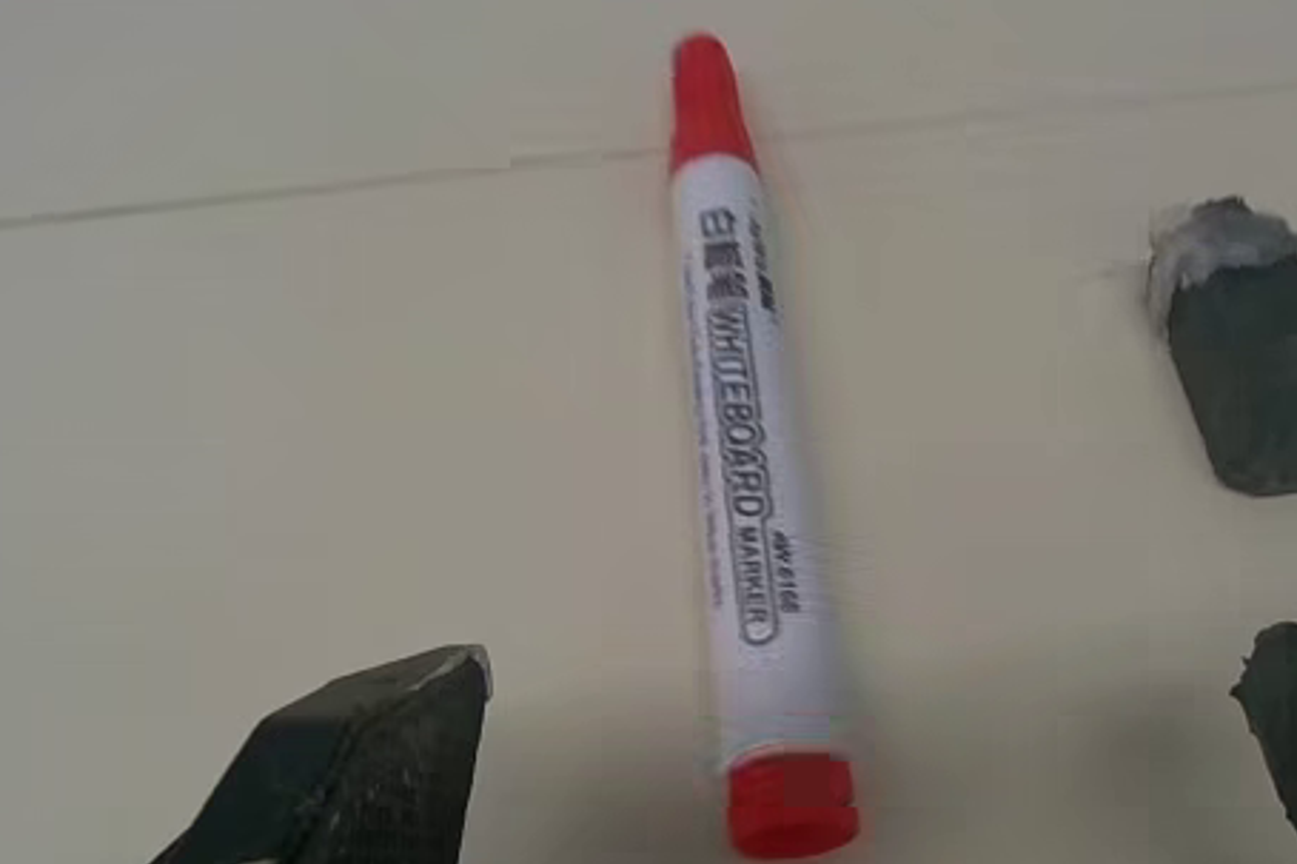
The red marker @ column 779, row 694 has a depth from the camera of 0.13 metres.
